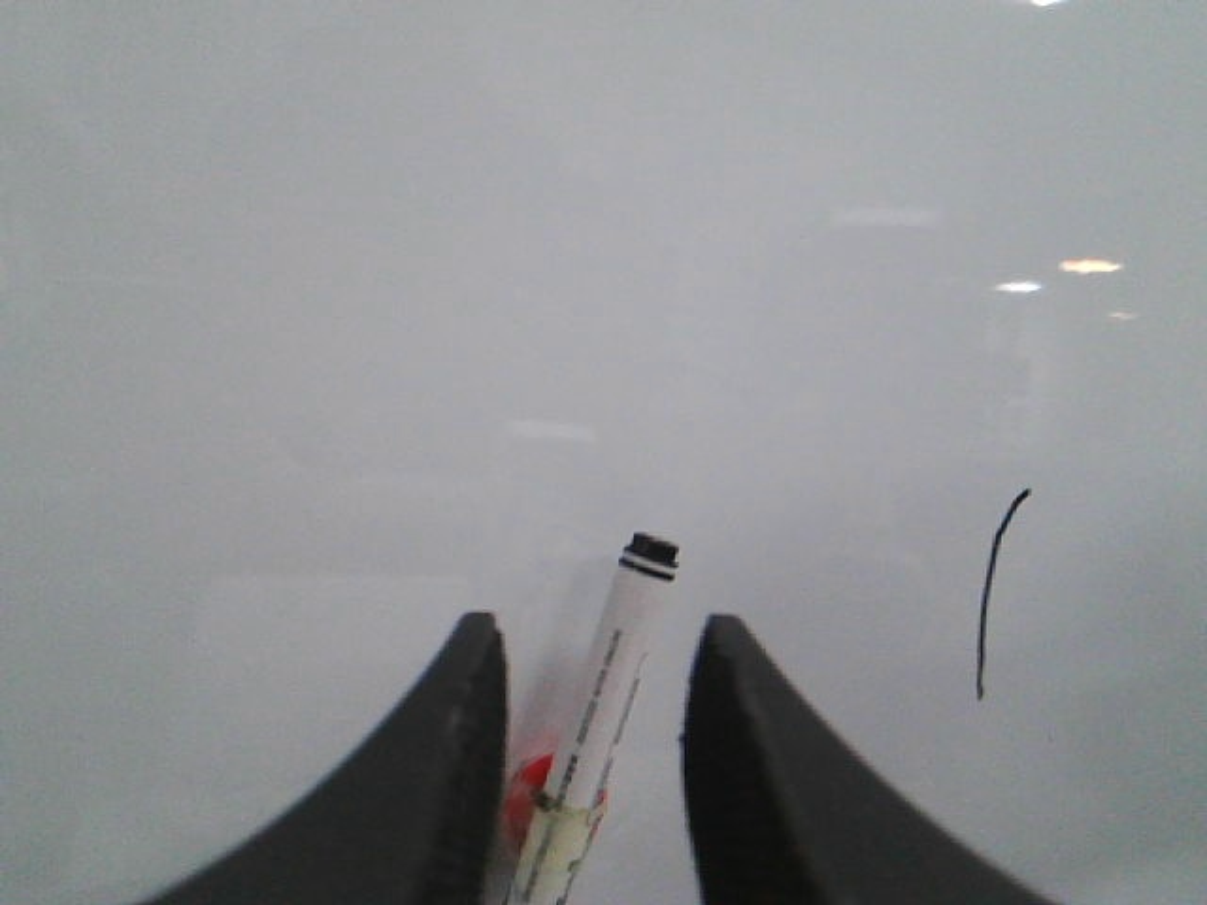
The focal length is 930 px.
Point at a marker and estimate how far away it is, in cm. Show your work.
Position in the image: (572, 800)
Opposite edges: (572, 717), (622, 734)
Apparent span = √((622 − 572)² + (734 − 717)²) = 53 px
Real span ≈ 1.3 cm
Depth = focal length × real span ÷ apparent span = 930 × 1.3 ÷ 53 = 22.8 cm
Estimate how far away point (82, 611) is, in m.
0.200
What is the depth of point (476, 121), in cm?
22.7
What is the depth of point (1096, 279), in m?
0.340
